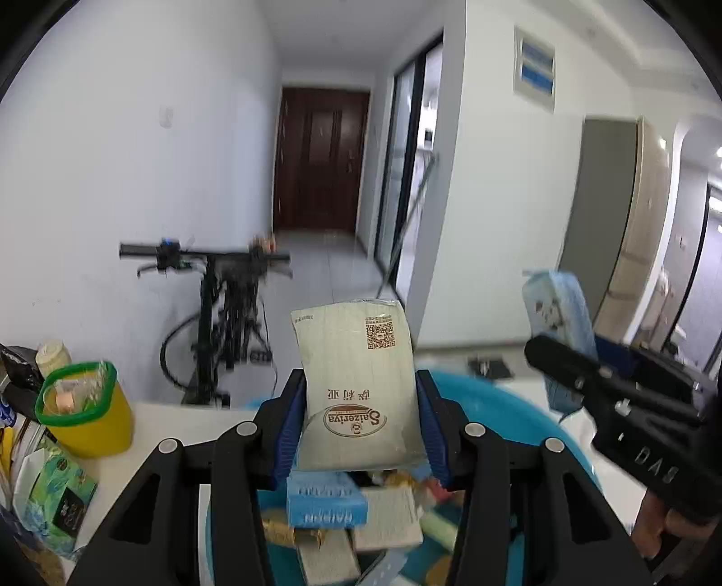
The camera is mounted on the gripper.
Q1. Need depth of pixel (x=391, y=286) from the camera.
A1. 257 cm

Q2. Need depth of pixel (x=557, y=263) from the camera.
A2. 152 cm

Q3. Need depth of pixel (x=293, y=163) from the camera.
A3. 337 cm

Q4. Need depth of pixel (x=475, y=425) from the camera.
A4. 8 cm

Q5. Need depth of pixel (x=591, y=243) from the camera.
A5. 121 cm

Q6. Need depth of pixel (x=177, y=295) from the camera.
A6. 106 cm

